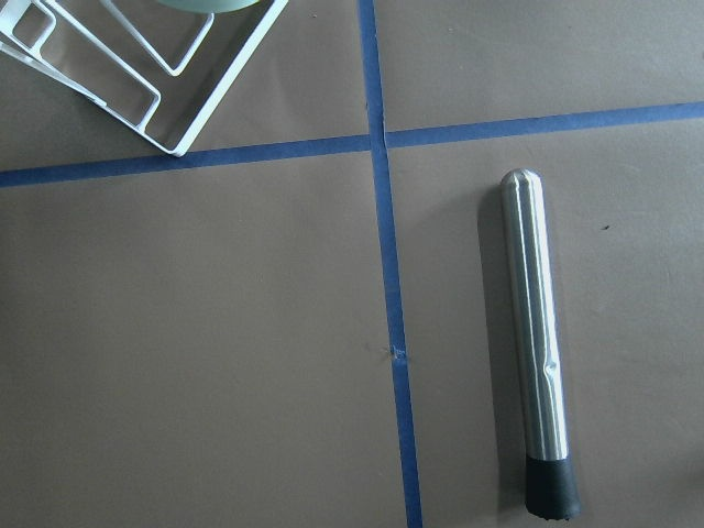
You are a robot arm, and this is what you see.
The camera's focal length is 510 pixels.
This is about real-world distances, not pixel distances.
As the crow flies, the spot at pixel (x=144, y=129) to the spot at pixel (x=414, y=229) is 0.177 m.
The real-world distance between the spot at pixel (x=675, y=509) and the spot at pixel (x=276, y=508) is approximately 0.257 m.
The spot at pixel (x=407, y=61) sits 0.314 m from the camera.
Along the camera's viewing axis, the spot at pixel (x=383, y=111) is 0.315 m out.
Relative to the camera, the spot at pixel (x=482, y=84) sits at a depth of 0.315 m.
